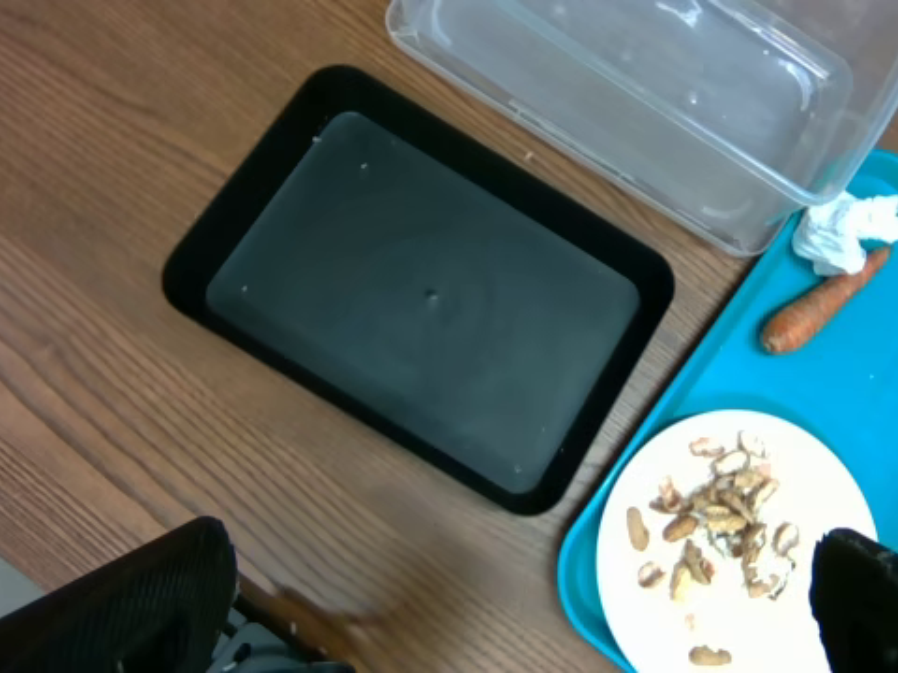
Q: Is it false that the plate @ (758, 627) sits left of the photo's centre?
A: yes
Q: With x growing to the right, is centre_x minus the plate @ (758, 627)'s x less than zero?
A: yes
